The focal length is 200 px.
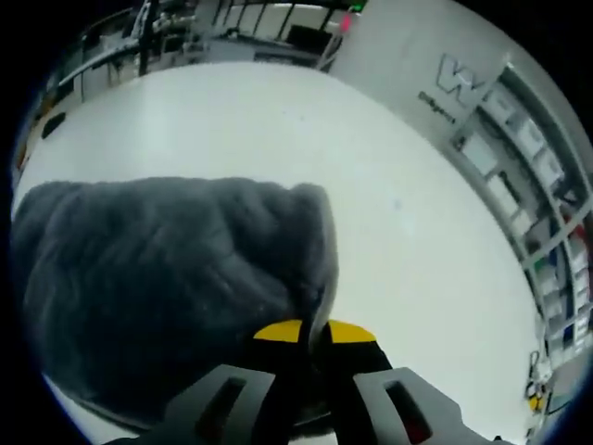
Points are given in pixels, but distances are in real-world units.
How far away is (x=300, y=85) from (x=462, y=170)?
2.091 meters

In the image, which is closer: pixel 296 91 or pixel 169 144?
pixel 169 144

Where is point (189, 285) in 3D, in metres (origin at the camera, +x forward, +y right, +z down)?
(0.080, -0.058, 0.026)

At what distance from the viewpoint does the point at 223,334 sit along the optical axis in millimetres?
78

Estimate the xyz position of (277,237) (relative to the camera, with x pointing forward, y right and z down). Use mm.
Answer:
(100, -17, 3)

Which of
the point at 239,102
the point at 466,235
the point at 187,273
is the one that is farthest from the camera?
the point at 466,235

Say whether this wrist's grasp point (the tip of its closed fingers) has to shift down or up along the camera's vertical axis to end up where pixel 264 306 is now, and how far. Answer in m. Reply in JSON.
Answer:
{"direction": "up", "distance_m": 0.019}

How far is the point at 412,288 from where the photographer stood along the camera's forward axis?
172 mm

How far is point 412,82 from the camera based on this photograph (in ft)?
5.104

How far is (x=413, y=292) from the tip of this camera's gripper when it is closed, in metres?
0.102

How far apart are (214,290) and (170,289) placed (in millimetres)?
23

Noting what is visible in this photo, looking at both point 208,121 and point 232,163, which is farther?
point 208,121

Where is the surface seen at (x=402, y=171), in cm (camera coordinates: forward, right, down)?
(31.1, 16.5, -10.6)

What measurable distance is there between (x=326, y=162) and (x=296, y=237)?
0.161 m

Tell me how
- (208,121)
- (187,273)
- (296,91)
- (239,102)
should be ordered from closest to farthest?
1. (187,273)
2. (208,121)
3. (239,102)
4. (296,91)

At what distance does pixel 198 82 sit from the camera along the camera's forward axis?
0.916ft

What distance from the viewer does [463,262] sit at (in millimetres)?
241

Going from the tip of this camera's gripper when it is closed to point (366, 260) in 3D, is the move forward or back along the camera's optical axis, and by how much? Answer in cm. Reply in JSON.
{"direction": "forward", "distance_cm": 4.2}

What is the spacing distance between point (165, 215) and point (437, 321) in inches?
9.87

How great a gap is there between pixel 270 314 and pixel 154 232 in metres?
0.075

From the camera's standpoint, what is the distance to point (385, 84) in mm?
1756

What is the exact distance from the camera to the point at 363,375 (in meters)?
0.055

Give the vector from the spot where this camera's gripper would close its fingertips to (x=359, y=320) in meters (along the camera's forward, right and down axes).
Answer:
(0.009, 0.027, 0.013)

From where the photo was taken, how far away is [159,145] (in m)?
0.157

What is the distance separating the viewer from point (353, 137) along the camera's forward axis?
1.025 ft

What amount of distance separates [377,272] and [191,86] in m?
0.453

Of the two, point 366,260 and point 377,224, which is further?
point 377,224
